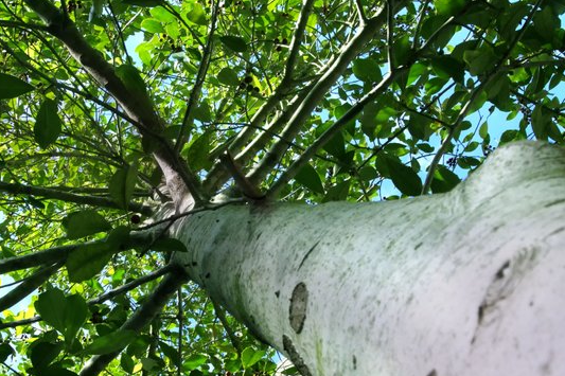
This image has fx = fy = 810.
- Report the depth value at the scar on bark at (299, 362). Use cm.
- about 79.8 cm
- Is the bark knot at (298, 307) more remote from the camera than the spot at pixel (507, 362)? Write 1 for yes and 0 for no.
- 1
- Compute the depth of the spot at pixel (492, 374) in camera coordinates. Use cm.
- about 49.5 cm
